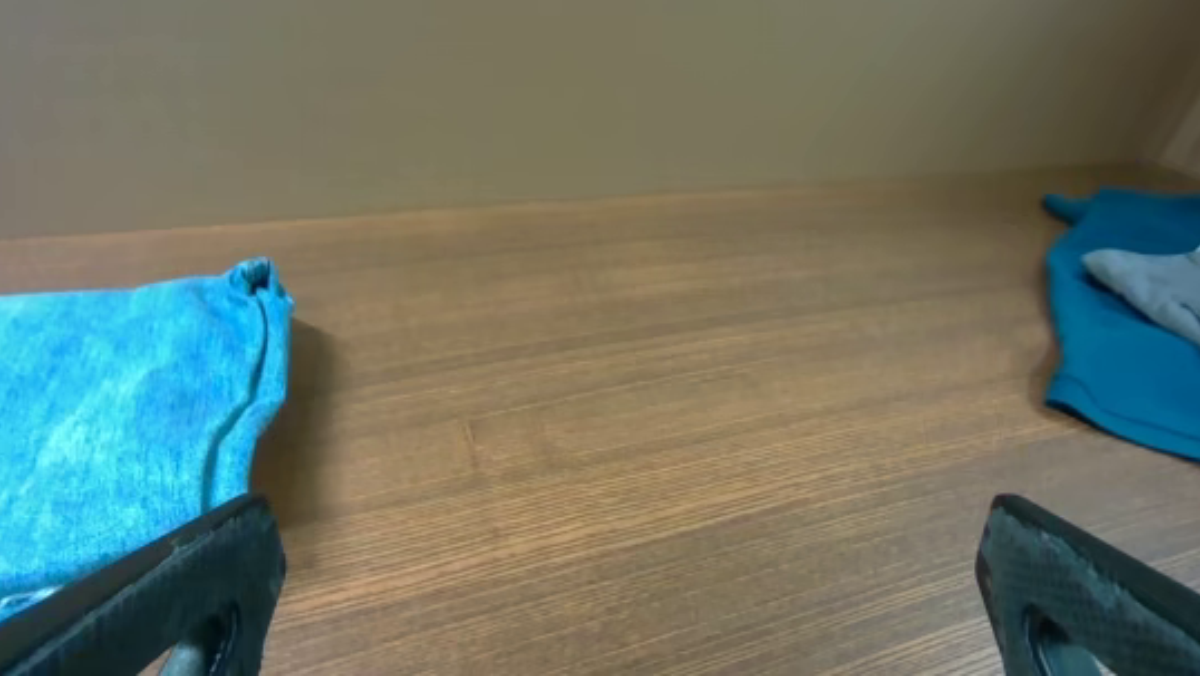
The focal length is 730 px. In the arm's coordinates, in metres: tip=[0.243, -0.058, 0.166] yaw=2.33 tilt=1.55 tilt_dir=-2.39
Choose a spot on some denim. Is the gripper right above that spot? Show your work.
Denim: at (79, 433)
Where the gripper would land: below the image
Offset right in the image ≈ -0.216 m
Offset up in the image ≈ 0.161 m
Image right, in the arm's axes = (cos(yaw), sin(yaw)) = (cos(2.33), sin(2.33)) = (-0.688, 0.725)
Image up, in the arm's axes = (-sin(yaw), cos(yaw)) = (-0.725, -0.688)
Move = offset right * image right + offset up * image up = -0.216 * (-0.688, 0.725) + 0.161 * (-0.725, -0.688) = (0.032, -0.267) m
Goal = tip + move = (0.243, -0.058) + (0.032, -0.267) = (0.275, -0.325) m
Length of the move = sqrt(0.032^2 + (-0.267)^2) = 0.269 m
Lined up (within 0.02 m)? 0.269 >= 0.02, so no
